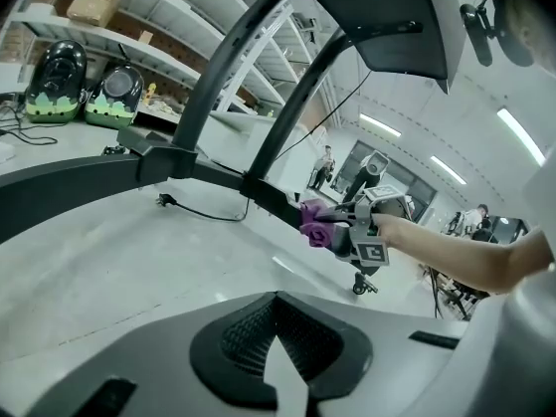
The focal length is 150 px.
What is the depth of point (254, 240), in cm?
38.8
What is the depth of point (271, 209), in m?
0.408
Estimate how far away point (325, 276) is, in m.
0.407
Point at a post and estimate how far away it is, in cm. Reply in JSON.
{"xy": [262, 162], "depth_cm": 37.9}
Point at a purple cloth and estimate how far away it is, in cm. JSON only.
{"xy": [319, 233], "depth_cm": 31.4}
